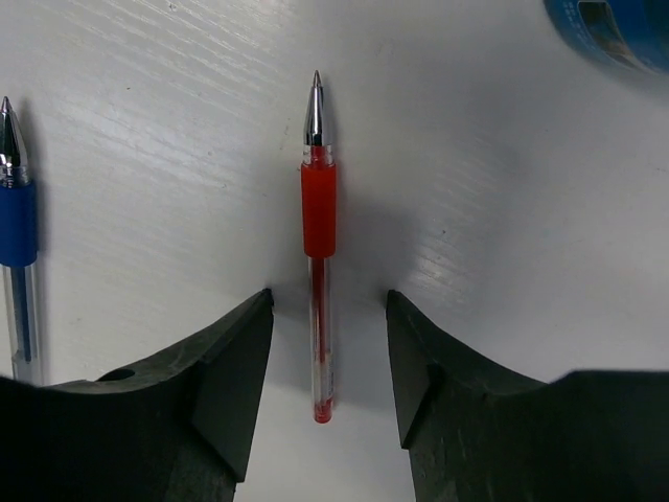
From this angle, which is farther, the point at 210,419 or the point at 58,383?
the point at 58,383

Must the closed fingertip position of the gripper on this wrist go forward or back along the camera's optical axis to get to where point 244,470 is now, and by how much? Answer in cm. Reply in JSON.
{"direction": "back", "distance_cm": 3.7}

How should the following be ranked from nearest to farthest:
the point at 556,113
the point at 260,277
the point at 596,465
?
the point at 596,465 → the point at 556,113 → the point at 260,277

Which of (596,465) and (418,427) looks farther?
(418,427)

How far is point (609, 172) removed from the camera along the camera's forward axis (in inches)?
4.87

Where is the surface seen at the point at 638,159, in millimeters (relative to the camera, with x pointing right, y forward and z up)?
(88, 121, 26)

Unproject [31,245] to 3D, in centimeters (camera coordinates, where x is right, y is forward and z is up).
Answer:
(-10.2, 13.2, 0.1)

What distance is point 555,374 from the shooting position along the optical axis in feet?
0.549

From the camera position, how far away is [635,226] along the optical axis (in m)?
0.133

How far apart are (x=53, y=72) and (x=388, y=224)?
10.4 cm

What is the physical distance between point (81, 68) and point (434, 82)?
9.6 cm

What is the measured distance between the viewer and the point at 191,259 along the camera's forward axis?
5.50 inches

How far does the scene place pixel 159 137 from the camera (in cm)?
11.9

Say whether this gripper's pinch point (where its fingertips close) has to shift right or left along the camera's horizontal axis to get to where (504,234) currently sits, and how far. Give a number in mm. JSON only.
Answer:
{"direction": "right", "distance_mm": 59}

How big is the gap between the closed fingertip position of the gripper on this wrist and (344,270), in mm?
15

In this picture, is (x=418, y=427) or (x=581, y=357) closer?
(x=418, y=427)

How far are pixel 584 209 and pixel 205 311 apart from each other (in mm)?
135

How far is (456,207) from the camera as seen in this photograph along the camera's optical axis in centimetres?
13.0

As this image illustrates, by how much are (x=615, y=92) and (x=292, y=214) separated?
9.9 centimetres

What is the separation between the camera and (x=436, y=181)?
125mm

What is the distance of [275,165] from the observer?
12.3cm

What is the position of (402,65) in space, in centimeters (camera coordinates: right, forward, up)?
(1.6, 10.9, 4.9)

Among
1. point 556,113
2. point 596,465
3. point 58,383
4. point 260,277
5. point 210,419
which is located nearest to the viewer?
point 596,465

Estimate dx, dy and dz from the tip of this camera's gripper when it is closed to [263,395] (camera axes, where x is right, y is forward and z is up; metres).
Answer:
(-0.028, 0.025, -0.044)

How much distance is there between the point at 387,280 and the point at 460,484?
84 mm

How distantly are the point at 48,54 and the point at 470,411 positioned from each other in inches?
5.17

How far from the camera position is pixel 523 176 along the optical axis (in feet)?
0.408
